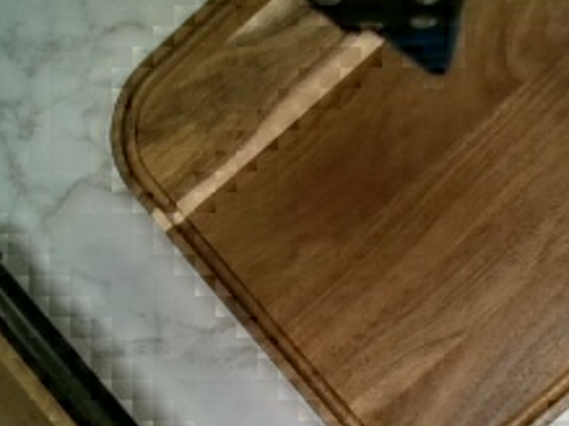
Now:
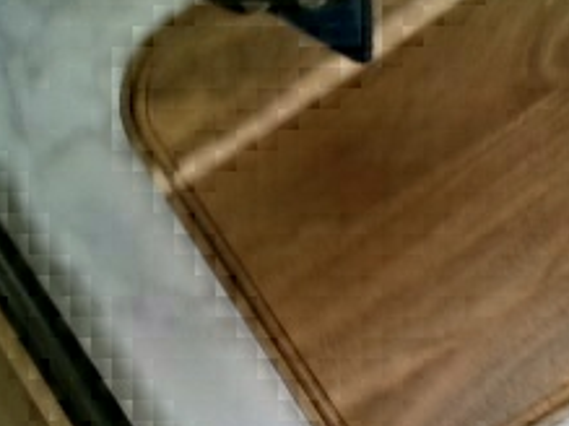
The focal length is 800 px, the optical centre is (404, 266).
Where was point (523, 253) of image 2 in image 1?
[515, 244]
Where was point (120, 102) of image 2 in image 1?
[113, 146]
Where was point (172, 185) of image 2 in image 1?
[172, 222]
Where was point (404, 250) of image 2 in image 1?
[401, 257]
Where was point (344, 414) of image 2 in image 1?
[366, 423]
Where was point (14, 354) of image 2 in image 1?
[44, 405]
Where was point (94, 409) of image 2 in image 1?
out of view
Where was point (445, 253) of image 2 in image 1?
[441, 254]
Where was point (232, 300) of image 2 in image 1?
[244, 326]
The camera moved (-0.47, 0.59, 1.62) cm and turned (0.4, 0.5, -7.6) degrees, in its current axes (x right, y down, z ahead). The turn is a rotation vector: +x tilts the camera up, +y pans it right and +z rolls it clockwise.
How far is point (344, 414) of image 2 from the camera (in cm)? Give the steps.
Same point in image 1: (366, 423)
Lens distortion: small
Without the rotation = (366, 423) rotated by (-0.4, -0.5, 7.6) degrees = (338, 422)
Shift in y = 422 − 414 = 8 px, too small to triangulate
Estimated depth ≈ 42.3 cm
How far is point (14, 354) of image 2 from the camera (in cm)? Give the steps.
Same point in image 1: (44, 405)
Lens distortion: small
Without the rotation = (44, 405) rotated by (-0.4, -0.5, 7.6) degrees = (20, 362)
Shift in y = 362 − 354 = 8 px, too small to triangulate
Estimated depth ≈ 42.7 cm
